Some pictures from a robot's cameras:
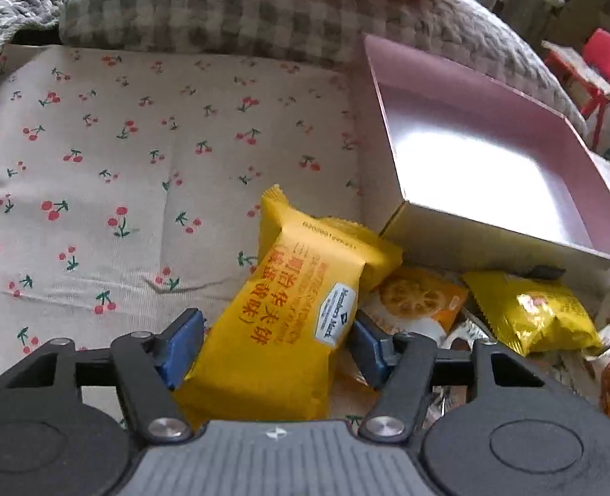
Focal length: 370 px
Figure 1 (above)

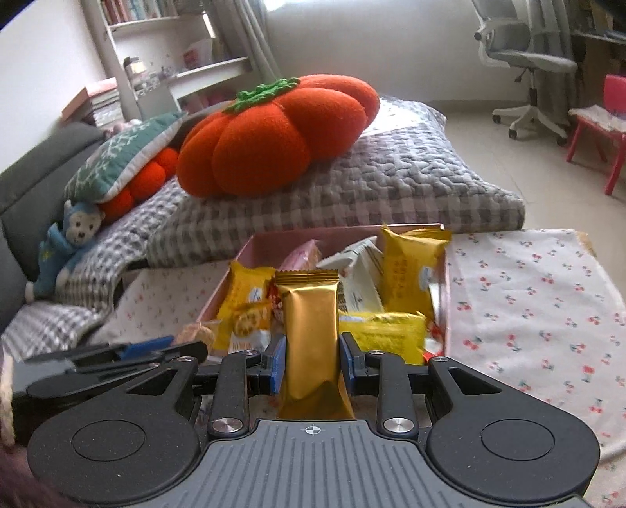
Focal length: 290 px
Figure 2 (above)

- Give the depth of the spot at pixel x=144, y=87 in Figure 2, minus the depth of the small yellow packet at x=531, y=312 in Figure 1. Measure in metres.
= 1.02
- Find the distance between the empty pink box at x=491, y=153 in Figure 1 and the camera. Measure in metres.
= 0.30
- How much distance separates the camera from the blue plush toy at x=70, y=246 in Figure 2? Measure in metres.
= 0.54
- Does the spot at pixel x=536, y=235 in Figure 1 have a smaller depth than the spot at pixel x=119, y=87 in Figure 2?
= Yes
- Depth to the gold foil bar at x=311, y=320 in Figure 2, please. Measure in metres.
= 0.13
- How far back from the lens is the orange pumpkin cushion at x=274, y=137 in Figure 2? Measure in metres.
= 0.35
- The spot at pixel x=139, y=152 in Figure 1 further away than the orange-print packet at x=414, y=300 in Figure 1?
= Yes
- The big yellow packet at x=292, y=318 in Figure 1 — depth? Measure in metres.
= 0.13
